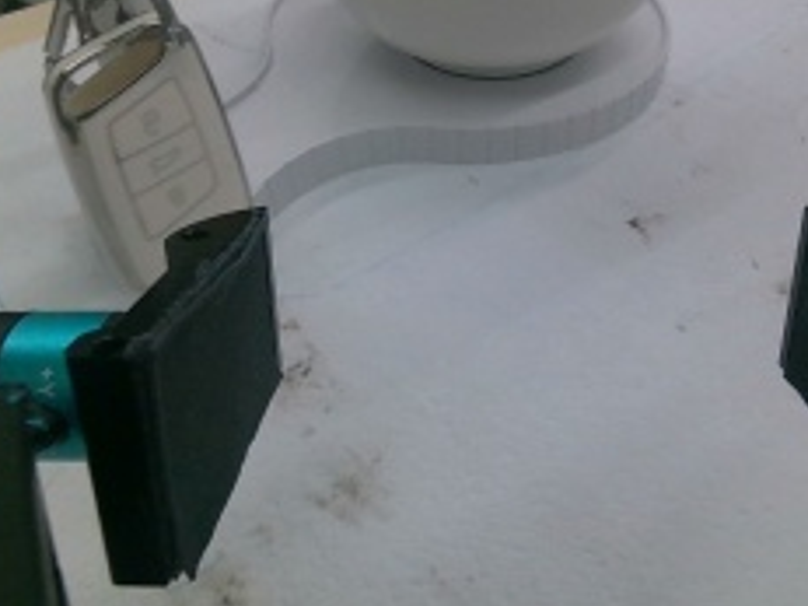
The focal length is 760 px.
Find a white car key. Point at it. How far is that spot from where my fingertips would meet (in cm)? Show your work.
Where the fingertips would meet: at (530, 299), depth: about 11.4 cm
White car key: at (148, 148), depth: about 20.7 cm
Ahead = object depth - fingertip depth = 20.7 - 11.4 = 9.3 cm
Right of the fingertips: about -9.6 cm
Down from the fingertips: about -3.5 cm
Total distance = sqrt(ahead^2 + right^2 + down^2) = sqrt(9.3^2 + (-9.6)^2 + (-3.5)^2) = 13.8 cm
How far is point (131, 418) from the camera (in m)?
0.070
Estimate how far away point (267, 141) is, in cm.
25.9
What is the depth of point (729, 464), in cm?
18.8
